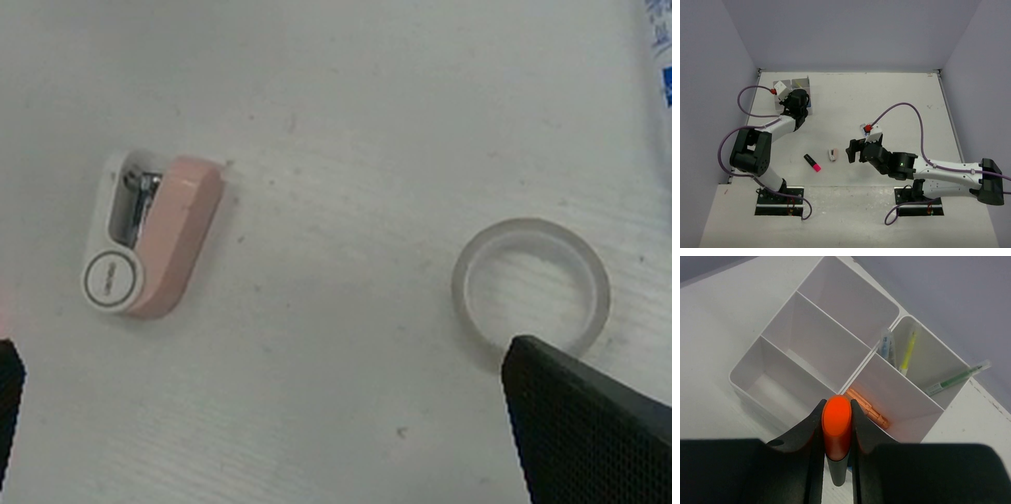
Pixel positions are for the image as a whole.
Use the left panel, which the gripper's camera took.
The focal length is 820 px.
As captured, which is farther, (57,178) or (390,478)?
(57,178)

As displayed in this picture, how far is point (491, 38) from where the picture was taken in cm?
31.2

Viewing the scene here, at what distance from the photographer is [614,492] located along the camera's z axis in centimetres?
10.7

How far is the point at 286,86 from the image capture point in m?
0.326

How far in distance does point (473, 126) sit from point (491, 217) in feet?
0.115

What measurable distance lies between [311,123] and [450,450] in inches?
5.23

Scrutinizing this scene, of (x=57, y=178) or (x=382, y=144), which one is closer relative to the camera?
(x=382, y=144)

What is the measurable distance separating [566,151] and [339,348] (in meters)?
0.108

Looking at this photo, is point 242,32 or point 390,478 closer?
point 390,478

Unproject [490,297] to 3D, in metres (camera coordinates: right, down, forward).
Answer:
(0.053, 0.016, 0.293)

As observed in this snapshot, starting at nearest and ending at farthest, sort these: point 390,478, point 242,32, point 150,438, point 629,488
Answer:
point 629,488 → point 390,478 → point 150,438 → point 242,32

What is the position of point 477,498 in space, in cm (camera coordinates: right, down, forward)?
(4.7, 8.3, 28.2)

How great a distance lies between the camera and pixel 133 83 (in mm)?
341

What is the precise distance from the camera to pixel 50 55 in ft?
1.160

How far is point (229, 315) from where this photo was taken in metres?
0.313

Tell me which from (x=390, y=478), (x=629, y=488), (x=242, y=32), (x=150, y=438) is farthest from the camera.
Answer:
(x=242, y=32)

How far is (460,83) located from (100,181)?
14.1 centimetres

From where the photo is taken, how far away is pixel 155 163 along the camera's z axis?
0.332 meters

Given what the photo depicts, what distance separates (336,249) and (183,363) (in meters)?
0.073

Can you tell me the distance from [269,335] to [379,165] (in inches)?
3.01

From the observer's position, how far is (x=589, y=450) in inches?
4.53

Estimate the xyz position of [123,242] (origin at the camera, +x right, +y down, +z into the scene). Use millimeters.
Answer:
(-80, -4, 304)

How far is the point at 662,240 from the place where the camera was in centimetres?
28.6
